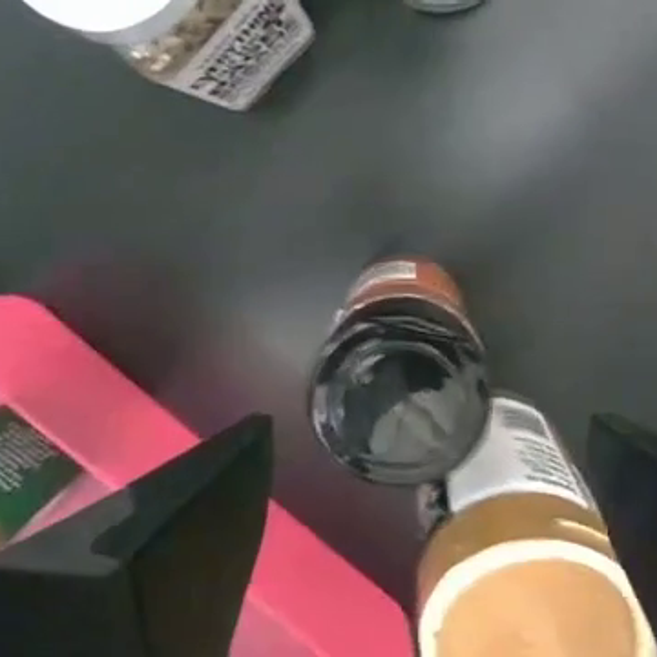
If you removed whichever of the tan-lidded jar at (530, 584) or the dark-lidded jar at (400, 395) is further left in the image, which would remain?
the tan-lidded jar
Would it be a mistake to describe the dark-lidded jar at (400, 395) as being to the left of the tan-lidded jar at (530, 584) in this photo?
no
Scanning the photo from top to bottom, which of the tan-lidded jar at (530, 584) or the dark-lidded jar at (400, 395) would you reach first?
the dark-lidded jar
